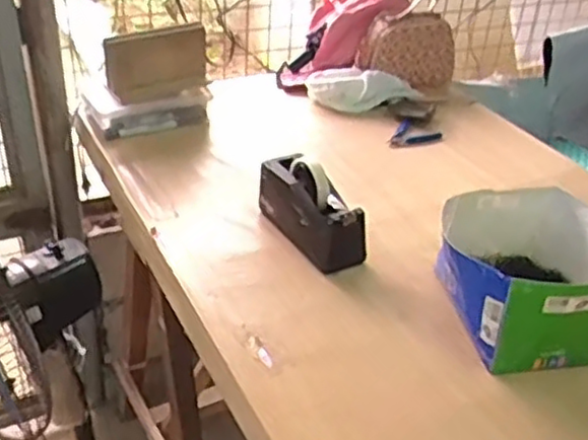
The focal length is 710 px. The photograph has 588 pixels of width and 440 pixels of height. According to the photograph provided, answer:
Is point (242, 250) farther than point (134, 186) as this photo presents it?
No

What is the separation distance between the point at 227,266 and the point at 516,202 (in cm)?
44.7

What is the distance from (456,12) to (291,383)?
1.63 metres

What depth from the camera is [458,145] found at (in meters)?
1.52

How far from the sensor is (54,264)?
47.94 inches

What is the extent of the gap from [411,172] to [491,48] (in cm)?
112.7

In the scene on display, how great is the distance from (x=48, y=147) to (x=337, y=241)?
0.80 metres

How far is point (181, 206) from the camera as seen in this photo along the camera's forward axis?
4.069 feet

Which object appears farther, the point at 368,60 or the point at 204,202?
the point at 368,60

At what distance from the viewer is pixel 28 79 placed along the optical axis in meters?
1.48

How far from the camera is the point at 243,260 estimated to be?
1101mm

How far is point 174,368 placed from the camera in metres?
1.51

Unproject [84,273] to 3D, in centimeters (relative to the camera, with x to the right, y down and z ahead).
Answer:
(-36.6, 9.3, 125.4)

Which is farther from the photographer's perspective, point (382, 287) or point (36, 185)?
point (36, 185)

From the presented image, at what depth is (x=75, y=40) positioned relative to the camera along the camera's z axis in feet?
5.13

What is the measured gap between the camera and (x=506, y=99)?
86.49 inches

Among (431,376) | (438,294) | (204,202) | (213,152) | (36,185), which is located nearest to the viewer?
(431,376)

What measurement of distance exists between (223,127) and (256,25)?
1.232ft

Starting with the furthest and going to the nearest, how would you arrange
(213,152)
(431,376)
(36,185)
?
(36,185), (213,152), (431,376)

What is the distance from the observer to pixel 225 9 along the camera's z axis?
1.68 m

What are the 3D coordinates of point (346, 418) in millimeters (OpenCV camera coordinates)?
(63, 233, 834)

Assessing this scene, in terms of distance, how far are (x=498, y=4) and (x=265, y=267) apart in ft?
5.26

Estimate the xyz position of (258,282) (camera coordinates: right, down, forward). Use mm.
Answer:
(-52, 92, 1052)
